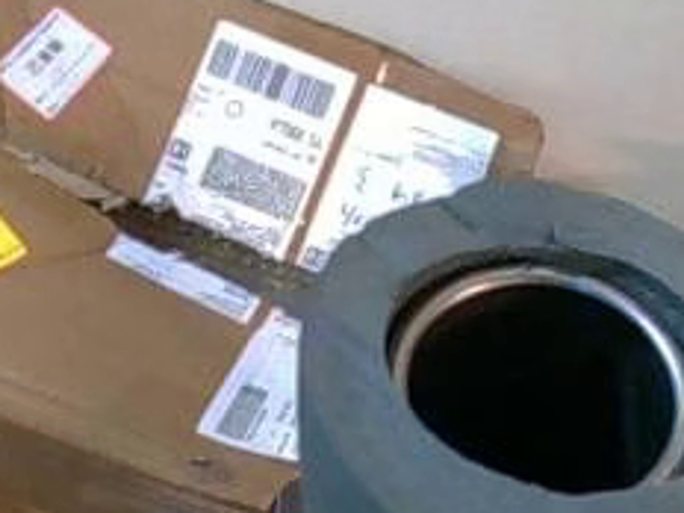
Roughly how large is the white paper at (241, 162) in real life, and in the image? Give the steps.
Real size ≈ 12.5 cm
Edges: (215, 227), (289, 47)
Size in the image = √((289 - 215)² + (227 - 47)²) = 195 px
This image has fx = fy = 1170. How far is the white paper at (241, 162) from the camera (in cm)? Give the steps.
Distance from the camera = focal length × real size / size in the image = 1170 × 12.5 / 195 = 75.0 cm
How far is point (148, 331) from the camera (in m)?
0.677
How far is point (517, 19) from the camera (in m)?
0.693
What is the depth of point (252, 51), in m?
0.746
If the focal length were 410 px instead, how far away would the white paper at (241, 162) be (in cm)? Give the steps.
Distance from the camera = focal length × real size / size in the image = 410 × 12.5 / 195 = 26.3 cm
